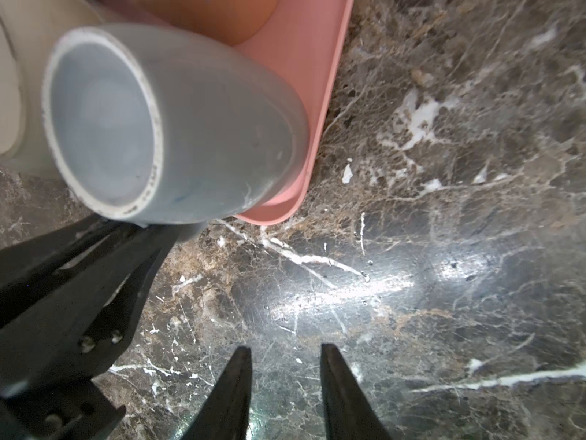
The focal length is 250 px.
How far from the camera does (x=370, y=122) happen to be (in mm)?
144

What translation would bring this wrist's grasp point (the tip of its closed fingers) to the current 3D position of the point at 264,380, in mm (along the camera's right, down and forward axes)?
(-22, 88, 130)

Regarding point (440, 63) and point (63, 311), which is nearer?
point (63, 311)

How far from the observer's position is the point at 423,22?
4.94 inches

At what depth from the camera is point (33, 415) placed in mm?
82

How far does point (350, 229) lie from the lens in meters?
0.164

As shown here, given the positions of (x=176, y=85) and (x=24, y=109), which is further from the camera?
(x=24, y=109)

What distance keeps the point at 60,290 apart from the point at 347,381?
0.110m

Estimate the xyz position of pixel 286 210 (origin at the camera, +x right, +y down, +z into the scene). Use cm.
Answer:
(-0.5, -0.6, 16.3)

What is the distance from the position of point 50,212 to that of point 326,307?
320 millimetres

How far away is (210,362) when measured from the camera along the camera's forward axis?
0.244m

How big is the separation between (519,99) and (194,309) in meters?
0.267

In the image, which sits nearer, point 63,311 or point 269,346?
point 63,311

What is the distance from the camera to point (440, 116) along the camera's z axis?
133 millimetres

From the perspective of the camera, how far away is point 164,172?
71 mm

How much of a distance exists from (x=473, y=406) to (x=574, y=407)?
5.0 centimetres

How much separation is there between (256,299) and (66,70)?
0.173m

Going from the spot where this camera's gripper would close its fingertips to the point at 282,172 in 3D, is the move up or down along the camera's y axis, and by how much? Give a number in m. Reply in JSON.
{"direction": "up", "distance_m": 0.073}

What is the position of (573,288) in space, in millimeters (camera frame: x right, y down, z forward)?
(148, 34, 134)

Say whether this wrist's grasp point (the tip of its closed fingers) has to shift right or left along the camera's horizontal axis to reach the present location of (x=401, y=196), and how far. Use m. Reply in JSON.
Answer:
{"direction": "right", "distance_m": 0.068}

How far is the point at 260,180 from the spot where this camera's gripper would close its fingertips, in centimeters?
7.1

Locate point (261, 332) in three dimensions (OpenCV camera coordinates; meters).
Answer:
(-0.028, 0.091, 0.212)

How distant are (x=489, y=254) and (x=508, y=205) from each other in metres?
0.027

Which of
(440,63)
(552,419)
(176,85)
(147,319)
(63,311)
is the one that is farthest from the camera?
(147,319)

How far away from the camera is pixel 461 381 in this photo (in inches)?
6.54

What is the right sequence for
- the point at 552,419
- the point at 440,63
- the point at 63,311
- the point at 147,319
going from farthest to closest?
the point at 147,319 > the point at 552,419 > the point at 440,63 > the point at 63,311

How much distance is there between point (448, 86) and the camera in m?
0.129
